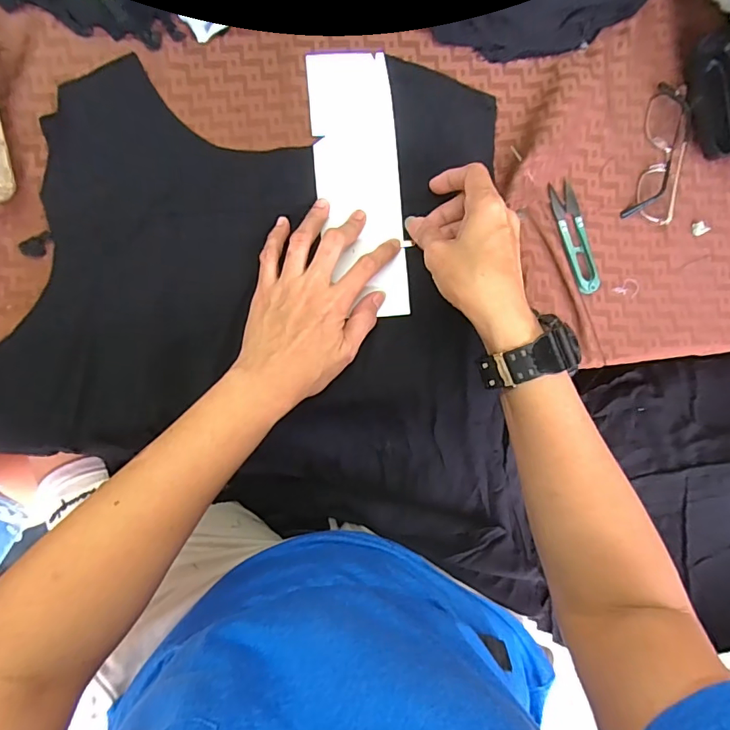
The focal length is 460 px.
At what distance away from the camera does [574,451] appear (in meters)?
0.29

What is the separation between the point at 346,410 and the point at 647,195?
1.111 ft

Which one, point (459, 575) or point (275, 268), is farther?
point (459, 575)

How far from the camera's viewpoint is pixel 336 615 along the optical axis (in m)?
0.31

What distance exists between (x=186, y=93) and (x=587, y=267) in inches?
14.88

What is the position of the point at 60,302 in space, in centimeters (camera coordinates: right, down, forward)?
(-23.4, -4.8, 35.1)

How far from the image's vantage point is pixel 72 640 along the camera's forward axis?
0.25 m

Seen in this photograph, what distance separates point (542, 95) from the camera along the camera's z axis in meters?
0.41

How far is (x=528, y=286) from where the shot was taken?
15.80 inches

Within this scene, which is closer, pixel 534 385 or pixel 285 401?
pixel 534 385

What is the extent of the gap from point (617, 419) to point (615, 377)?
0.05m

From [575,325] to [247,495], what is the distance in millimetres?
400

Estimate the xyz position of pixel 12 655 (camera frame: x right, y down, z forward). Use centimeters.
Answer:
(-17.7, 14.6, 22.9)

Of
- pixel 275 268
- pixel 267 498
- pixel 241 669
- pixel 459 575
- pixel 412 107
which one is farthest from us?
pixel 267 498

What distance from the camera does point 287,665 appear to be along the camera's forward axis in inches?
11.52

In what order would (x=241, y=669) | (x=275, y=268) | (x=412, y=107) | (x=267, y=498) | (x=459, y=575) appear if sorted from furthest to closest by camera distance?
1. (x=267, y=498)
2. (x=459, y=575)
3. (x=412, y=107)
4. (x=275, y=268)
5. (x=241, y=669)

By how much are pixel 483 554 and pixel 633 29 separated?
0.52 metres

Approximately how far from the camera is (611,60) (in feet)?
1.39

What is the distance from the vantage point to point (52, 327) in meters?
0.34

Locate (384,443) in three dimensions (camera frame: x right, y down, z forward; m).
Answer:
(0.020, 0.079, 0.458)

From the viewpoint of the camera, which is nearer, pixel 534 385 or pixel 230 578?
pixel 534 385

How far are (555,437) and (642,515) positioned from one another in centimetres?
7.4

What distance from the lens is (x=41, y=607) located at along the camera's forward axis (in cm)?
24.2
